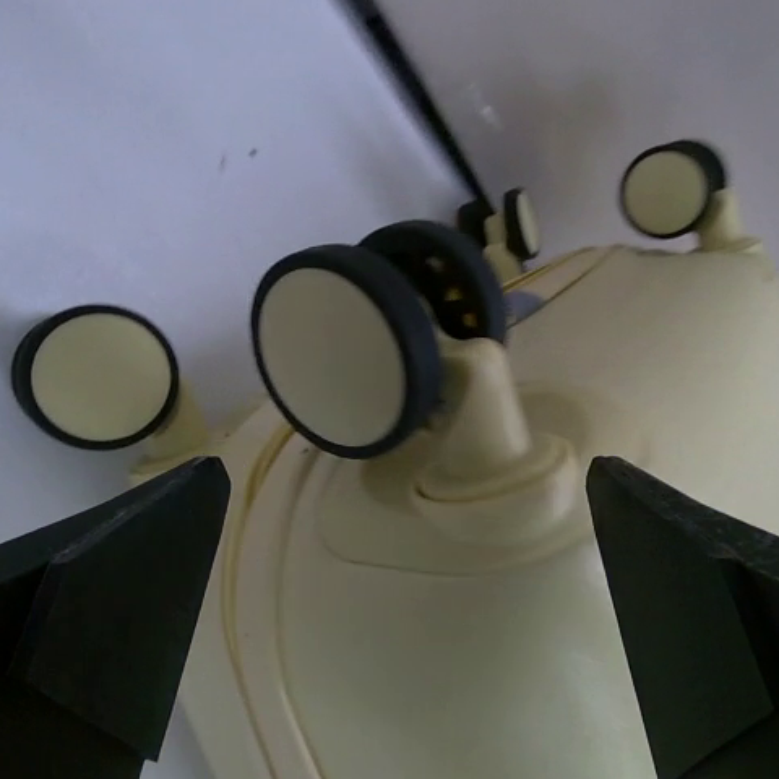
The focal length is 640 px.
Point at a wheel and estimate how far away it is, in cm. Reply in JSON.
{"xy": [344, 333], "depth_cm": 15.6}
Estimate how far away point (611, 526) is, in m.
0.131
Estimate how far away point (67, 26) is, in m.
0.266
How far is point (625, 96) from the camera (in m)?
0.431
